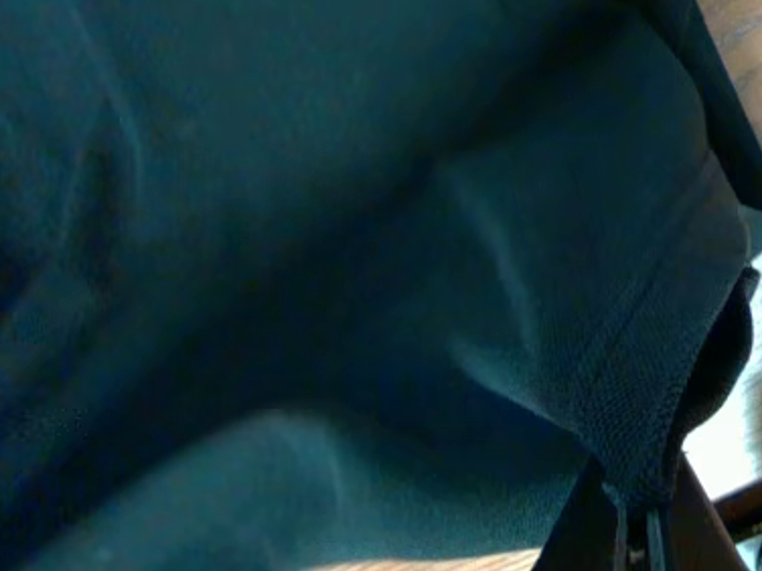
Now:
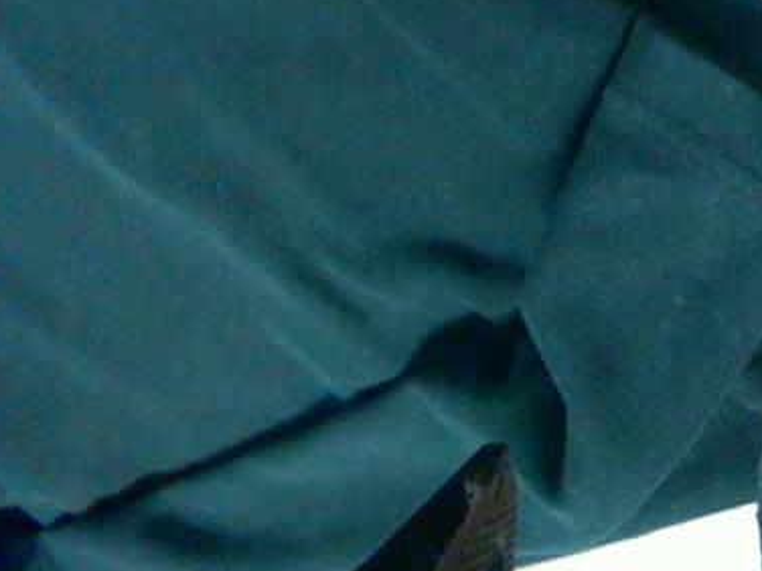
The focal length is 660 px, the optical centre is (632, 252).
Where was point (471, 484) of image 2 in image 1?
on the gripper
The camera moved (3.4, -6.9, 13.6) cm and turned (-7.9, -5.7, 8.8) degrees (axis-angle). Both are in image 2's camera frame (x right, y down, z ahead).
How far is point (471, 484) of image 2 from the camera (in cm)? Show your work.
Same point in image 1: it moves with the camera, so can't triangulate
Depth by eye: about 8.0 cm
